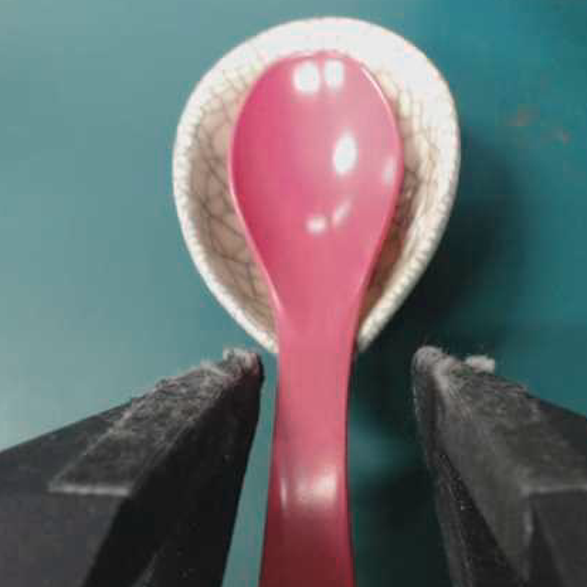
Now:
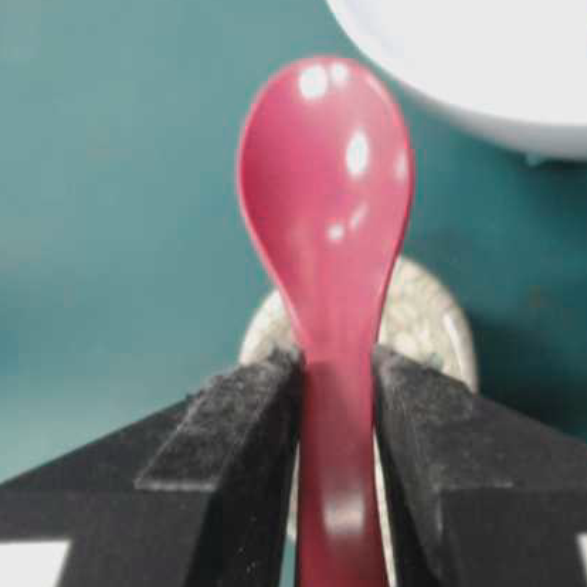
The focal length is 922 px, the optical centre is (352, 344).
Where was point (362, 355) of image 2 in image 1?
moved
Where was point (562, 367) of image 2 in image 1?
[552, 187]
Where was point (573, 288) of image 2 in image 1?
[569, 109]
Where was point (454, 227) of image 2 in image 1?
[439, 43]
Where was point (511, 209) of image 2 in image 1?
[504, 28]
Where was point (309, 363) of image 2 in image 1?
moved
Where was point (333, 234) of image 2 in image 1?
moved
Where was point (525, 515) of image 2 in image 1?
on the gripper
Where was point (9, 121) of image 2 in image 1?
out of view
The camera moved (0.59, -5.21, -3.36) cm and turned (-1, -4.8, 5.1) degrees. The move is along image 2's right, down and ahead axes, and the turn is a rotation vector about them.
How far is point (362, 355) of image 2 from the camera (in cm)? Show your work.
Same point in image 1: it moved, so can't triangulate
Estimated depth: about 15.3 cm
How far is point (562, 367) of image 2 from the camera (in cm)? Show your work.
Same point in image 1: (552, 187)
Lens distortion: small
Corrected for the turn = (552, 187) rotated by (1, 4.8, -5.1) degrees = (619, 146)
Parallax in y = 146 - 367 = -221 px
Pixels from centre = 146 - 344 = -198 px
Depth = (focal length * move down - pixels from centre * move ahead) / parallax = (922 * (-5.21) - (-198) * (-3.36)) / (-221) = (-4803.62 - 665.28) / (-221) = -5468.9 / (-221) = 24.7 cm
